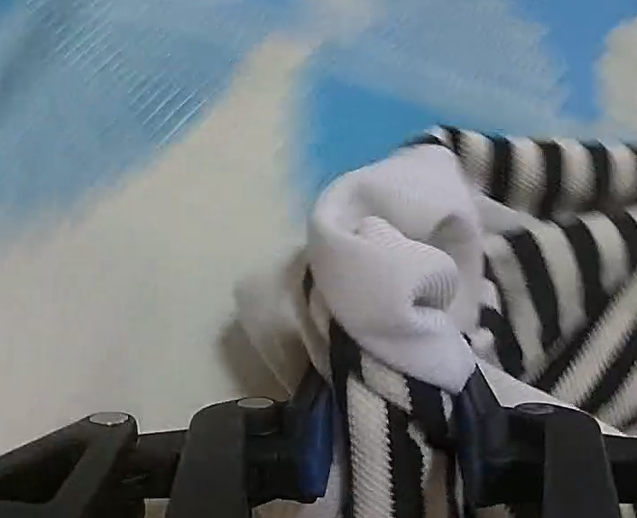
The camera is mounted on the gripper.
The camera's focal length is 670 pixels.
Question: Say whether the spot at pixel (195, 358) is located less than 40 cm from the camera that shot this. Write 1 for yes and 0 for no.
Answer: 1

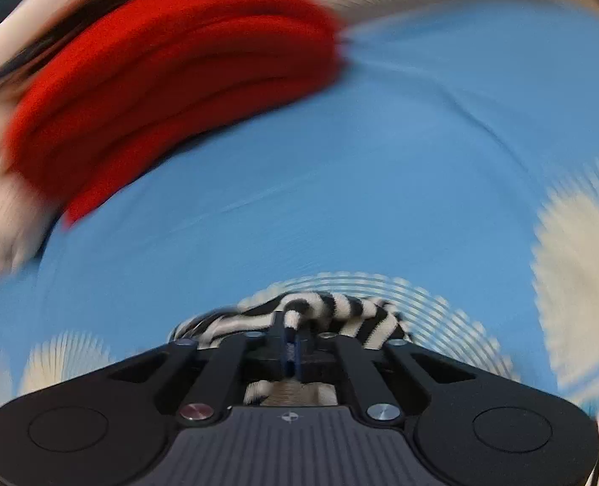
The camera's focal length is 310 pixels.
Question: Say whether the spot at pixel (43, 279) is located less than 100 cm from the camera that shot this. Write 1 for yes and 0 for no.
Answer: 1

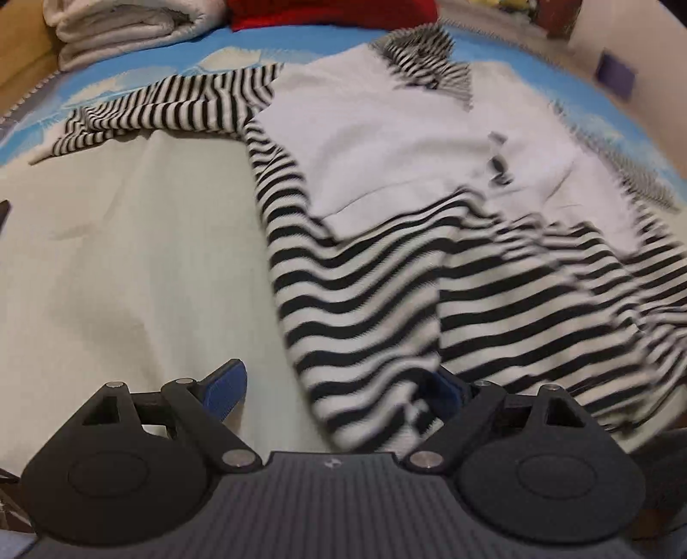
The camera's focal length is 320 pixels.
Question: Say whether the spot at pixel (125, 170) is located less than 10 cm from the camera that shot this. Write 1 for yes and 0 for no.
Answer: 0

